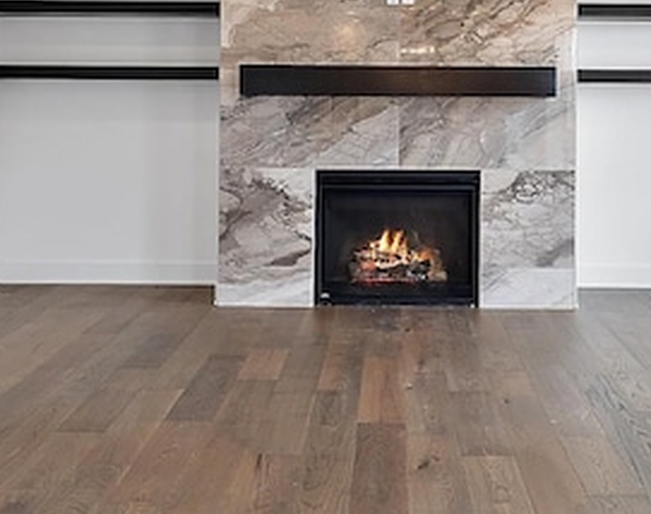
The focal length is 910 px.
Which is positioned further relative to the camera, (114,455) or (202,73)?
(202,73)

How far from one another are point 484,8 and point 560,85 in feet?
2.17

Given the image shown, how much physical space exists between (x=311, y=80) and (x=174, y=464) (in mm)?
2765

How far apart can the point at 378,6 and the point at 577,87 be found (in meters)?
1.42

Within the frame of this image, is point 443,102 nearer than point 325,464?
No

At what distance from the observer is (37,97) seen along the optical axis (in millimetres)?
6191

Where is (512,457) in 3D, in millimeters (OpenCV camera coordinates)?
(648, 676, 3160)

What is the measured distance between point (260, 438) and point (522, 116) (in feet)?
9.29

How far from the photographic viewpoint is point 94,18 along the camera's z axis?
6087 millimetres

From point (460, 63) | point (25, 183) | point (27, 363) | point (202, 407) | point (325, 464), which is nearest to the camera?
point (325, 464)

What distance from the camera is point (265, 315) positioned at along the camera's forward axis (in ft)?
17.8

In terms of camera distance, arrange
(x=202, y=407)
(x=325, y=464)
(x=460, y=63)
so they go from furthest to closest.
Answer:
(x=460, y=63) → (x=202, y=407) → (x=325, y=464)

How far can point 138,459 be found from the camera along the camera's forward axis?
129 inches

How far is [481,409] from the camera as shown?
367cm

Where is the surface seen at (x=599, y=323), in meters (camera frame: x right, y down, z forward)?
(1.54, 0.37, 5.04)

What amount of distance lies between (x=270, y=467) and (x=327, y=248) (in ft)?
8.77

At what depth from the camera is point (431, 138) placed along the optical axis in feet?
17.8

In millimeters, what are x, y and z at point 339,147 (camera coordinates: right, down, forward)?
(95, -670, 5502)

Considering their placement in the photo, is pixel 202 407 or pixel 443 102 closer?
pixel 202 407

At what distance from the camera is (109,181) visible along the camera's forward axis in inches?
243

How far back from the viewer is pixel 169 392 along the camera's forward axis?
13.1 ft

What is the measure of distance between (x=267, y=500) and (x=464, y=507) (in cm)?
59

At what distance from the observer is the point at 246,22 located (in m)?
5.45
